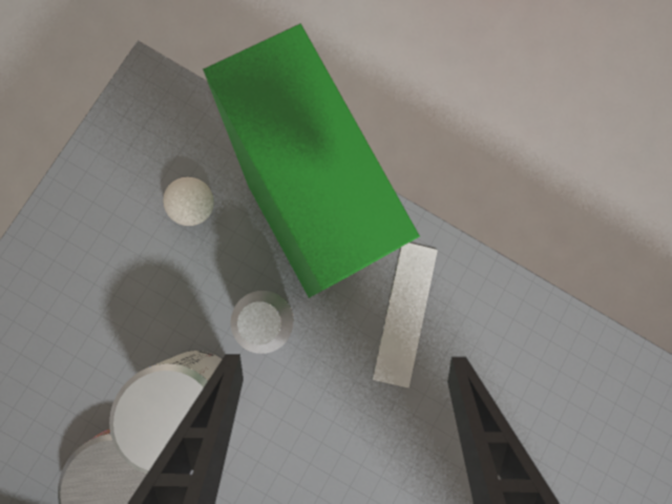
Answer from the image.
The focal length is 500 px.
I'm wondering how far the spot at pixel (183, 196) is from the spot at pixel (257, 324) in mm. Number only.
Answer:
141
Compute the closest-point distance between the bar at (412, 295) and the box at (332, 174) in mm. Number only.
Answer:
35
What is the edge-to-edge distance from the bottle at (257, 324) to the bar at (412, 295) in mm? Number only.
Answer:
82
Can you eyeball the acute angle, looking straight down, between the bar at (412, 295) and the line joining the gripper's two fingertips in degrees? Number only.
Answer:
77
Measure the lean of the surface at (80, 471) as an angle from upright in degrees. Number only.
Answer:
90
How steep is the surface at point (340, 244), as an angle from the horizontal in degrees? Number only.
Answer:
0
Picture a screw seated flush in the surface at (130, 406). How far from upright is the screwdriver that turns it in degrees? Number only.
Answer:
0
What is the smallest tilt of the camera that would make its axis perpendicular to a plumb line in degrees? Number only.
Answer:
82
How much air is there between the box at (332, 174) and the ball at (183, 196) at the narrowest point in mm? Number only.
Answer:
32
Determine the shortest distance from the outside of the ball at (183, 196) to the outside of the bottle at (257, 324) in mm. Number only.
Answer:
80
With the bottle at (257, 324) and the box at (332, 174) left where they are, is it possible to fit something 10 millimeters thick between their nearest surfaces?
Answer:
Yes.
